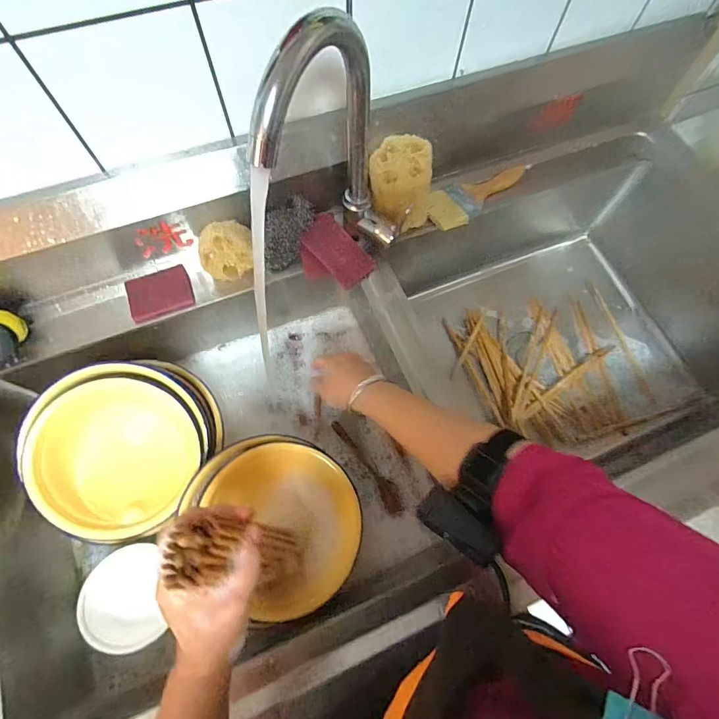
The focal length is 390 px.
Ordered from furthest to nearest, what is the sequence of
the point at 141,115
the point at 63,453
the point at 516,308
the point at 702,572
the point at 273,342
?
the point at 516,308, the point at 273,342, the point at 63,453, the point at 141,115, the point at 702,572

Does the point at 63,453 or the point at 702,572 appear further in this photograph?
the point at 63,453

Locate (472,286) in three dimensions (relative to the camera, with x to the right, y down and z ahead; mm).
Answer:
(219, -143, 756)

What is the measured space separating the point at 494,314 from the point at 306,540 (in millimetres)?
524

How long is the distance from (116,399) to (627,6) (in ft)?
2.903

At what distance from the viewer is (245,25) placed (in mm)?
394

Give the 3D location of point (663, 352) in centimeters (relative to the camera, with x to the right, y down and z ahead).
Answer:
(57.0, -1.3, 73.0)

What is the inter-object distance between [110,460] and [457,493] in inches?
18.20

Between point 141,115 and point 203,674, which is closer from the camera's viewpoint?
point 203,674

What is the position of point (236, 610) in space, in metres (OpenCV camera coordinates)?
(-0.092, 0.188, 0.292)

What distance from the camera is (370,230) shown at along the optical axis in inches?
20.76

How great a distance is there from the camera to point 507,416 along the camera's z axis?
2.179 ft

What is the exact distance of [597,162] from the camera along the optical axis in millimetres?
718

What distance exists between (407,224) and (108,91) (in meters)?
0.376

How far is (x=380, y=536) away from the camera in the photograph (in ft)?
1.828

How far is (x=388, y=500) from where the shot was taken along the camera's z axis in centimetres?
59.0

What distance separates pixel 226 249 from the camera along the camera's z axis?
20.15 inches

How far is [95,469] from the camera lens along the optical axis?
0.517 metres

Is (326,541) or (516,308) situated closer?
(326,541)

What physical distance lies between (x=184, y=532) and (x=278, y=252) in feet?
1.250

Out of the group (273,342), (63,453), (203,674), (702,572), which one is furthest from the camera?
(273,342)

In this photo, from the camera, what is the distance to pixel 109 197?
44.9cm

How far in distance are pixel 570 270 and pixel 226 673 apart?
85.3 cm
